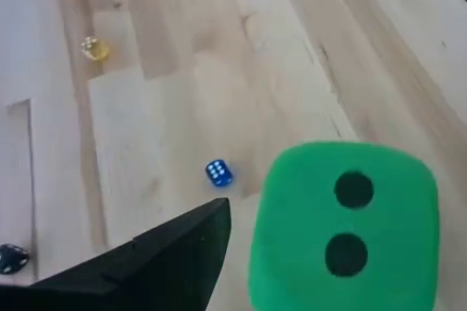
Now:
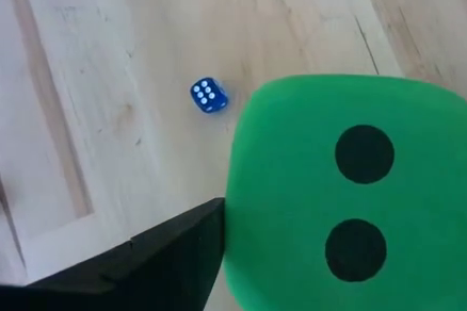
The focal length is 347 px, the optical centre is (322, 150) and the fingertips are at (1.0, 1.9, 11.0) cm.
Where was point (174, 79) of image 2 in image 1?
[192, 160]
